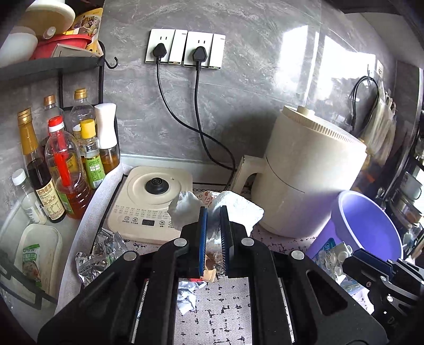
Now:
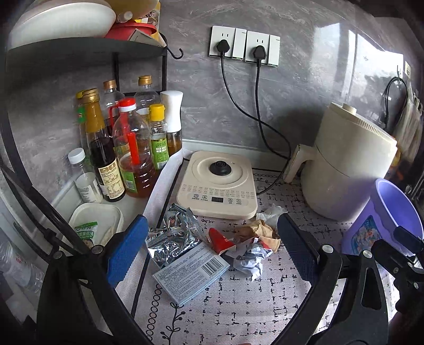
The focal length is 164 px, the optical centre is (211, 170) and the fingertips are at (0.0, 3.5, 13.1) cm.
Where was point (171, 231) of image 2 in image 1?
[94, 259]
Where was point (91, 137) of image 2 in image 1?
[28, 158]
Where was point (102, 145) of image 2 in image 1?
[37, 166]
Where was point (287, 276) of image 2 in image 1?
[229, 307]
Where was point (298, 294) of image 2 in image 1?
[244, 325]
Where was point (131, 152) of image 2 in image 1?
[60, 174]
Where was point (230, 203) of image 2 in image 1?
[162, 227]
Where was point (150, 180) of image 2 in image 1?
[86, 200]
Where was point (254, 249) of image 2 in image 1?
[179, 284]
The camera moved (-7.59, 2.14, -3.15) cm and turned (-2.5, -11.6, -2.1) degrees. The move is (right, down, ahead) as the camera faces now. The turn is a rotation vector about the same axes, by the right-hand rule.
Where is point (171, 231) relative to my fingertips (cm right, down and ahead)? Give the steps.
In image 1: (94, 259)
Lens distortion: too large to triangulate
Depth ≈ 22.9 cm
Right of the camera ≈ -6.1 cm
Down from the camera ≈ 9.3 cm
From the fingertips = (right, down, depth) − fingertips = (-6.1, 9.3, 22.9) − (0.0, 3.5, 13.1) = (-6.1, 5.8, 9.8) cm
Is that point where the fingertips would close? no
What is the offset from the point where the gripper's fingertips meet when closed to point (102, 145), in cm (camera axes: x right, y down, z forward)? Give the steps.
In image 1: (37, 166)
Lens distortion: too large to triangulate
Depth ≈ 26.0 cm
Right of the camera ≈ -20.9 cm
Down from the camera ≈ -4.8 cm
From the fingertips = (right, down, depth) − fingertips = (-20.9, -4.8, 26.0) − (0.0, 3.5, 13.1) = (-20.9, -8.3, 12.9) cm
Is that point where the fingertips would close? no
